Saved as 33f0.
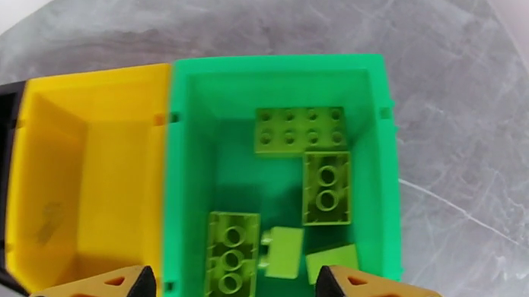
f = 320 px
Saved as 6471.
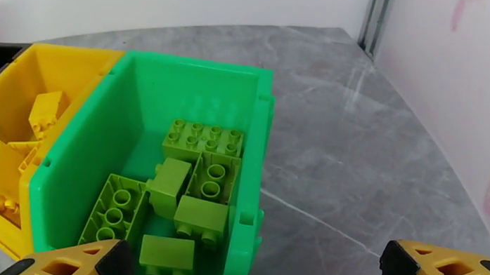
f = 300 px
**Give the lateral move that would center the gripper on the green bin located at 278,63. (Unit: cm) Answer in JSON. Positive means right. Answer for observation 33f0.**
{"right_cm": 2.2}

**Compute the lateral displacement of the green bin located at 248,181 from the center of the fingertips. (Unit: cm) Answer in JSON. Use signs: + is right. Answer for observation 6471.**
{"right_cm": -0.5}

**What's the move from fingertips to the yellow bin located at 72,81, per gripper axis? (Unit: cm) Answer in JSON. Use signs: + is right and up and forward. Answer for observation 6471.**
{"right_cm": -17.3, "up_cm": 0.4, "forward_cm": 16.8}

